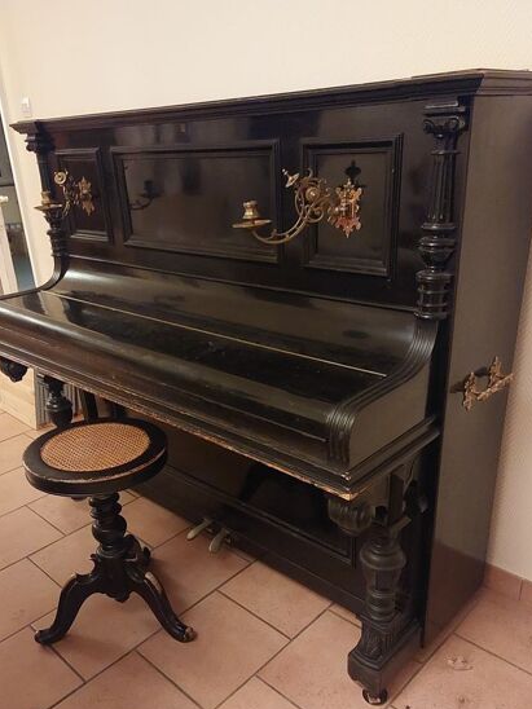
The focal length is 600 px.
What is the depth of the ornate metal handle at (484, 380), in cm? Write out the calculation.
Edges: (462, 405), (513, 374)
True size ≈ 12.8 cm
Apparent size = √((513 − 462)² + (405 − 374)²) = 60 px
Distance = focal length × true size ÷ apparent size = 600 × 12.8 ÷ 60 = 128.0 cm
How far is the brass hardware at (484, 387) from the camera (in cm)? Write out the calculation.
Edges: (462, 404), (512, 373)
True size ≈ 12.8 cm
Apparent size = √((512 − 462)² + (404 − 373)²) = 59 px
Distance = focal length × true size ÷ apparent size = 600 × 12.8 ÷ 59 = 130.2 cm
